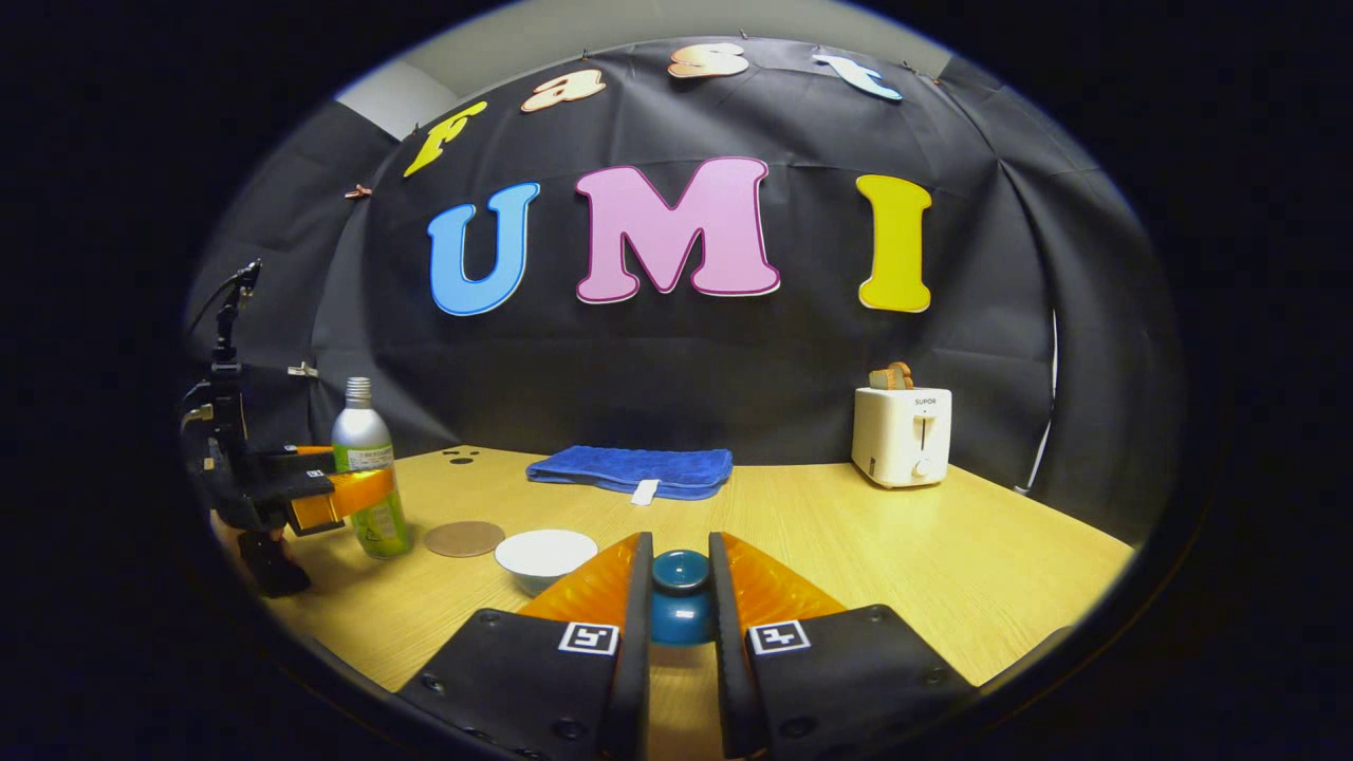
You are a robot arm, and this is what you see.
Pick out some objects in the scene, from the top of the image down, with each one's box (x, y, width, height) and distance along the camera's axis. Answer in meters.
pink letter: [576, 157, 204, 146], 0.487 m
yellow letter: [856, 174, 75, 138], 0.455 m
blue letter: [427, 183, 112, 133], 0.595 m
white toaster: [852, 388, 100, 99], 0.365 m
blue towel: [526, 446, 207, 54], 0.496 m
brown round coaster: [424, 521, 81, 36], 0.267 m
white bowl: [494, 530, 104, 67], 0.193 m

